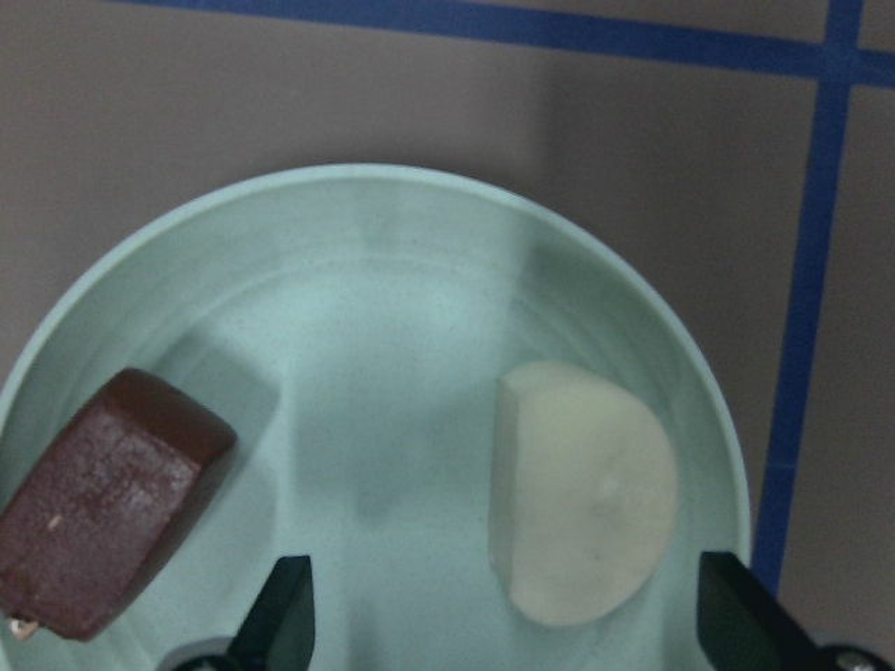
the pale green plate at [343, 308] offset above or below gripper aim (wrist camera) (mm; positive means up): 63
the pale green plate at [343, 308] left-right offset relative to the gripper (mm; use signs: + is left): 42
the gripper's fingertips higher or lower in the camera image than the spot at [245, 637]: higher
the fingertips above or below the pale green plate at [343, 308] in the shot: below
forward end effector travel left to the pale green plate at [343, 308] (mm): 25
